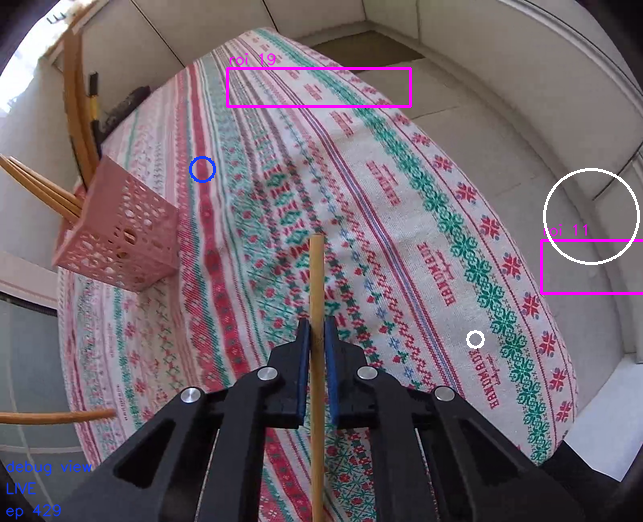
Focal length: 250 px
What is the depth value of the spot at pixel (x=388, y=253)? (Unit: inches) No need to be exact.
Approximately 6 inches

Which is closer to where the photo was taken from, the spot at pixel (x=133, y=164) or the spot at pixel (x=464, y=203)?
The spot at pixel (x=464, y=203)

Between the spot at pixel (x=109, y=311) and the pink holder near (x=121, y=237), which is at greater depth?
The spot at pixel (x=109, y=311)

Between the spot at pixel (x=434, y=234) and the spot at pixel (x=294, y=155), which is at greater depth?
The spot at pixel (x=294, y=155)

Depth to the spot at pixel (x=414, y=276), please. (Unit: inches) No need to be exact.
Approximately 5 inches

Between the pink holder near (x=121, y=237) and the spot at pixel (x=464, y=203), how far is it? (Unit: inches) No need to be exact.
Approximately 9 inches

